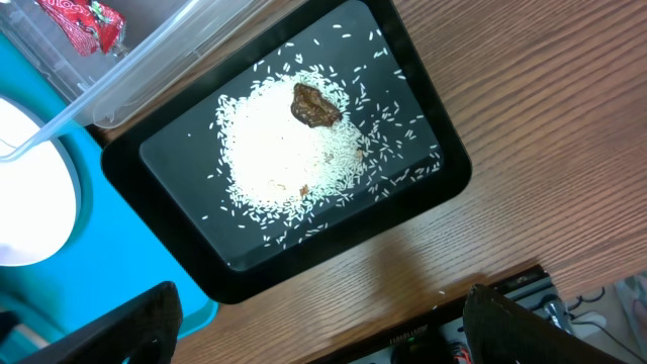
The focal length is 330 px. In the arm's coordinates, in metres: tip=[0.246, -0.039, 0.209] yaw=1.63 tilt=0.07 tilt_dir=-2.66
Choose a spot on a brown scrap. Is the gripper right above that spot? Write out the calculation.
Brown scrap: pixel (313, 110)
Spot straight below the gripper: (329, 135)
Gap right in the image ≈ -0.014 m
Gap up in the image ≈ 0.022 m
Image right, in the arm's axes = (cos(yaw), sin(yaw)) = (cos(1.63), sin(1.63)) = (-0.059, 0.998)
Image up, in the arm's axes = (-sin(yaw), cos(yaw)) = (-0.998, -0.059)
Move = gap right × image right + gap up × image up = -0.014 × (-0.059, 0.998) + 0.022 × (-0.998, -0.059) = (-0.021, -0.015) m
Goal = tip + move = (0.246, -0.039) + (-0.021, -0.015) = (0.225, -0.054) m
Distance to move = √((-0.021)² + (-0.015)²) = 0.026 m
Lined up (within 0.02 m)? 0.026 ≥ 0.02, so no
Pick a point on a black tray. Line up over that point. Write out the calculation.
Black tray: pixel (158, 167)
Spot straight below the gripper: (329, 135)
Gap right in the image ≈ -0.166 m
Gap up in the image ≈ -0.035 m
Image right, in the arm's axes = (cos(yaw), sin(yaw)) = (cos(1.63), sin(1.63)) = (-0.059, 0.998)
Image up, in the arm's axes = (-sin(yaw), cos(yaw)) = (-0.998, -0.059)
Move = gap right × image right + gap up × image up = -0.166 × (-0.059, 0.998) + (-0.035) × (-0.998, -0.059) = (0.045, -0.164) m
Goal = tip + move = (0.246, -0.039) + (0.045, -0.164) = (0.291, -0.203) m
Distance to move = √(0.045² + (-0.164)²) = 0.170 m
Lined up to begin with (within 0.02 m)? 0.170 ≥ 0.02, so no
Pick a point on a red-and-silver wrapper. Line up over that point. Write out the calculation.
Red-and-silver wrapper: pixel (91, 23)
Spot straight below the gripper: (329, 135)
Gap right in the image ≈ -0.167 m
Gap up in the image ≈ 0.088 m
Image right, in the arm's axes = (cos(yaw), sin(yaw)) = (cos(1.63), sin(1.63)) = (-0.059, 0.998)
Image up, in the arm's axes = (-sin(yaw), cos(yaw)) = (-0.998, -0.059)
Move = gap right × image right + gap up × image up = -0.167 × (-0.059, 0.998) + 0.088 × (-0.998, -0.059) = (-0.078, -0.172) m
Goal = tip + move = (0.246, -0.039) + (-0.078, -0.172) = (0.168, -0.211) m
Distance to move = √((-0.078)² + (-0.172)²) = 0.189 m
Lined up to begin with (within 0.02 m)? 0.189 ≥ 0.02, so no
